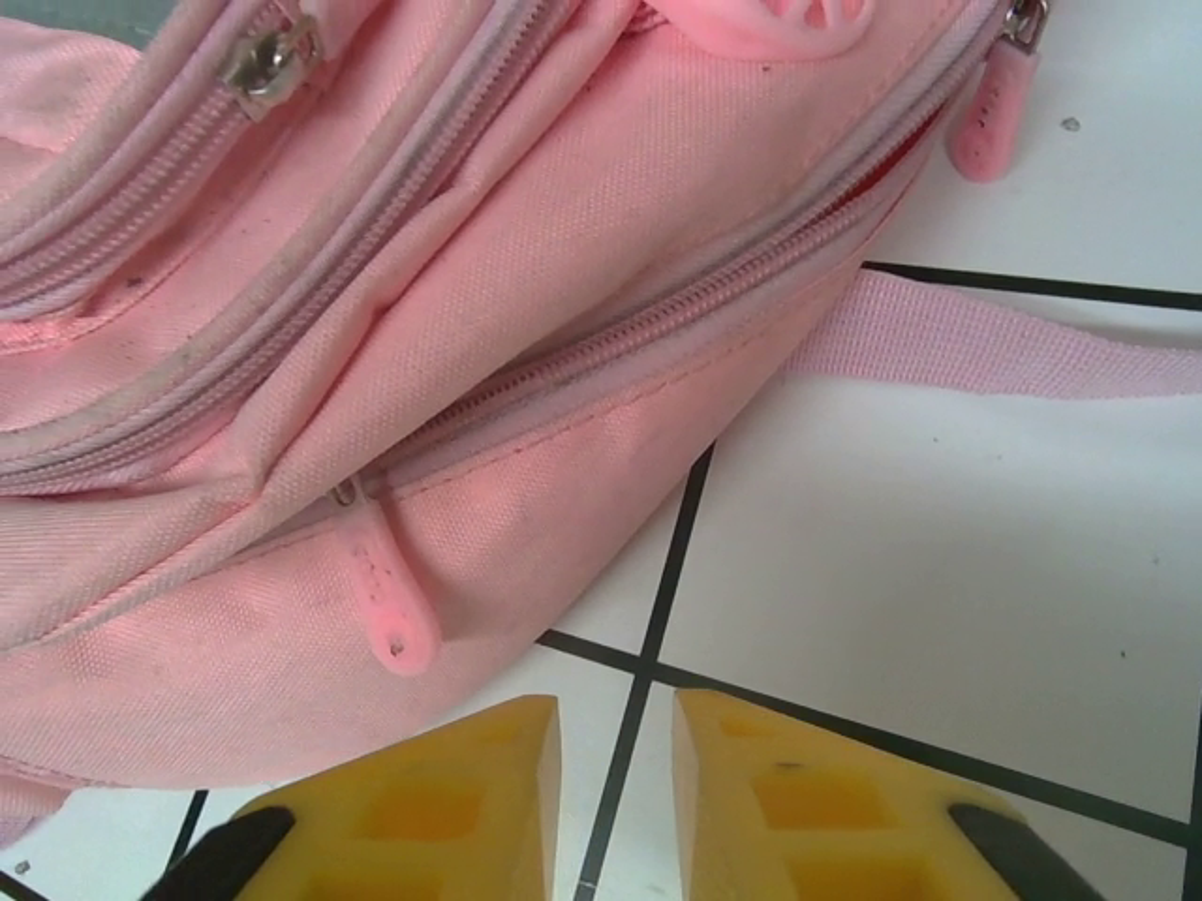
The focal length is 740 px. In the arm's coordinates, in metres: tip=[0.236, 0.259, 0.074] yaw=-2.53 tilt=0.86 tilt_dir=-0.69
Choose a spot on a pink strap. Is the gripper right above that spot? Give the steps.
Pink strap: pixel (898, 329)
Where the gripper would land: (709, 731)
Error right in the image ≈ 0.047 m
Error up in the image ≈ 0.082 m
Image right, in the arm's axes = (cos(yaw), sin(yaw)) = (cos(-2.53), sin(-2.53)) = (-0.819, -0.574)
Image up, in the arm's axes = (-sin(yaw), cos(yaw)) = (0.574, -0.819)
Move = error right × image right + error up × image up = 0.047 × (-0.819, -0.574) + 0.082 × (0.574, -0.819) = (0.009, -0.094) m
New position = tip + move = (0.236, 0.259) + (0.009, -0.094) = (0.245, 0.165) m
Length of the move = √(0.009² + (-0.094)²) = 0.094 m
Lined up (within 0.02 m)? 0.094 ≥ 0.02, so no
